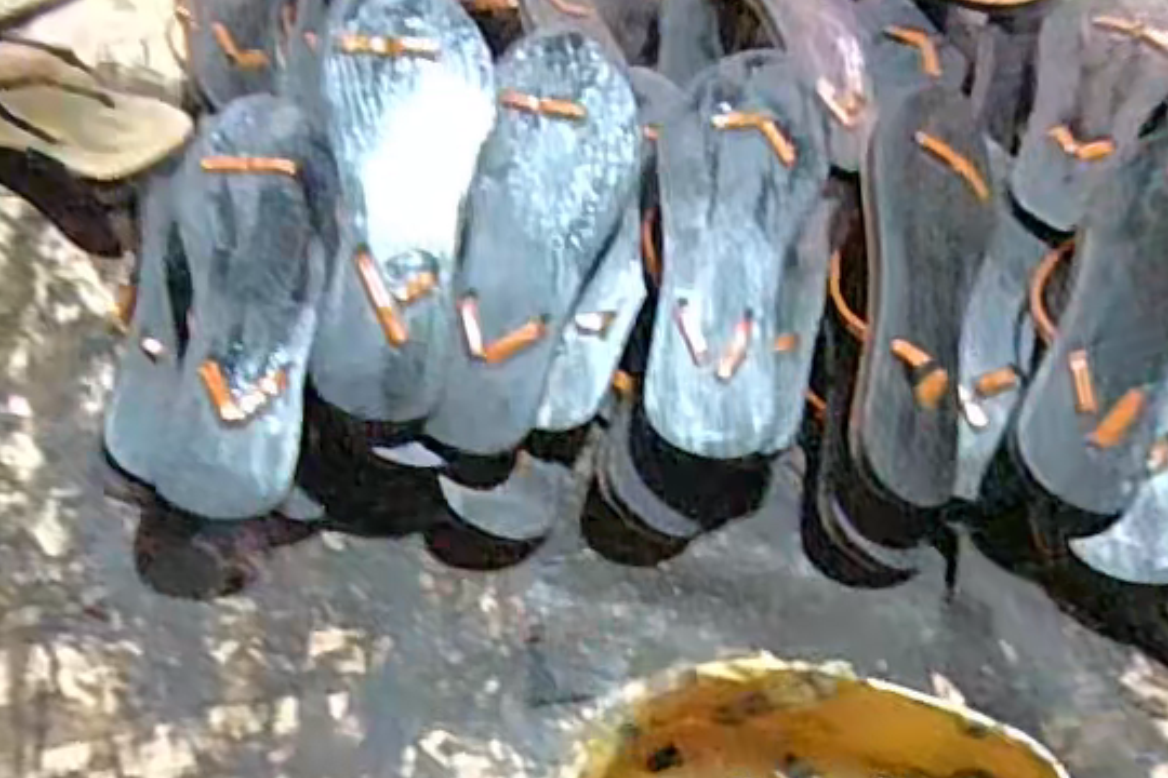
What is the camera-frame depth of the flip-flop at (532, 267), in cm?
65.8
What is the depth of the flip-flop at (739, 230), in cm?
65.9
